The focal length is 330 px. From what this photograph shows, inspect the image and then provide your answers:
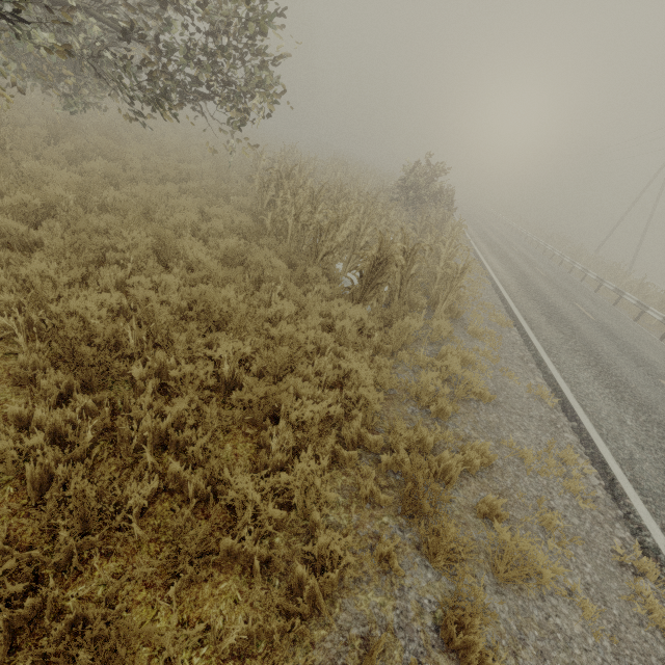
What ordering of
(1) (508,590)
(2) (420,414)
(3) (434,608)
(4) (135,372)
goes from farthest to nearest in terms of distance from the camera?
(2) (420,414)
(4) (135,372)
(1) (508,590)
(3) (434,608)

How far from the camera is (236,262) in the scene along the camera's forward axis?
286 inches

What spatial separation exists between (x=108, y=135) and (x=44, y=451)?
1365 centimetres

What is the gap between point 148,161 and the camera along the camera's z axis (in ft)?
38.6

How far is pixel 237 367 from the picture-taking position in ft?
14.6

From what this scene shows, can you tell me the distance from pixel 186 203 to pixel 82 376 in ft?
20.2

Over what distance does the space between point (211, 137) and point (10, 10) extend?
19.8 metres

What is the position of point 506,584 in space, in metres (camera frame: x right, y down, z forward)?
(1.66, 2.41, 3.17)

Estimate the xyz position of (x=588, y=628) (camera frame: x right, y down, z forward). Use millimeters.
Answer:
(2367, 2731, 3072)

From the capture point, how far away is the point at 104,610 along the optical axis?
2.14m

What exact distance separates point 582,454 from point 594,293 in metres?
17.7

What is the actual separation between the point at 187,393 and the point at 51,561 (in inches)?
73.0

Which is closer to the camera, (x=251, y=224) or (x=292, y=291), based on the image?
(x=292, y=291)

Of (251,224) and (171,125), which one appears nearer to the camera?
(251,224)

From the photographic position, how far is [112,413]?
3.59 metres

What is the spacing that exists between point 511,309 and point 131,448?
11.0 m

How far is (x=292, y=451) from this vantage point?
12.4 feet

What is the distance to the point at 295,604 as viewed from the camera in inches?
104

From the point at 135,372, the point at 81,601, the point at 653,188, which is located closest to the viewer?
the point at 81,601

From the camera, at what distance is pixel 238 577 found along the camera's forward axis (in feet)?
8.92

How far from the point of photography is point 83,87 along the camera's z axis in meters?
10.7

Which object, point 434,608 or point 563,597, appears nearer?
point 434,608
